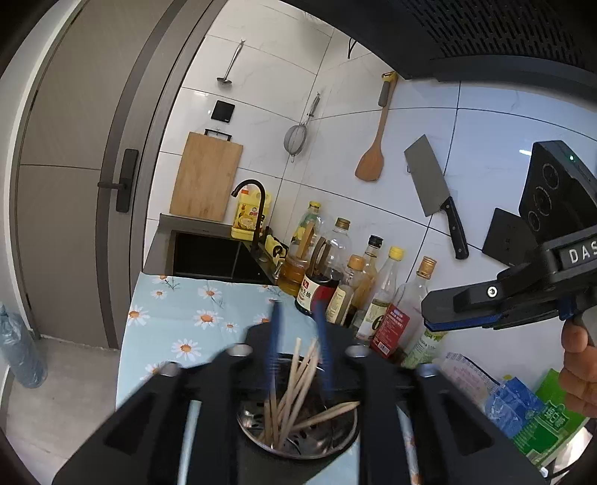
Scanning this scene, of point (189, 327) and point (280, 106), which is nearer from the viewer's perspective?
point (189, 327)

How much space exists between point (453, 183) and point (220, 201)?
90.9 cm

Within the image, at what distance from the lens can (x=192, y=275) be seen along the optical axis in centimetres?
95.6

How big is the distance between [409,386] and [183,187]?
1.033m

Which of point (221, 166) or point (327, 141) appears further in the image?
point (221, 166)

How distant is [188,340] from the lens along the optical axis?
0.362 m

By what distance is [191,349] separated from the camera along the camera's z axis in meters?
0.346

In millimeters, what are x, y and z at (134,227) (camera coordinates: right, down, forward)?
(-765, -102, 860)

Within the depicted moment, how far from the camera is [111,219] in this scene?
2.595 ft

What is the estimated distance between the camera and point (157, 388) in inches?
2.13

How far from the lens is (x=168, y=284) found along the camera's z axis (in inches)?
19.86

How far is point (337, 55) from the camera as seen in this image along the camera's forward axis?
0.795m

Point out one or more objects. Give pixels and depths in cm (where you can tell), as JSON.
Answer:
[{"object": "cleaver", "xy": [433, 187], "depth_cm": 42.4}, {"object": "round steel utensil holder", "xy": [299, 437]}]

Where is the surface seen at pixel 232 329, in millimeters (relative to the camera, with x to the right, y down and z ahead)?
(-139, 164, 440)

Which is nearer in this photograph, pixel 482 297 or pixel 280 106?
pixel 482 297

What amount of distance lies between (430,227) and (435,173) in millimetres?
119

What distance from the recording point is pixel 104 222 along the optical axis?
0.778m

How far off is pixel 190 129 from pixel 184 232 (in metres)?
0.450
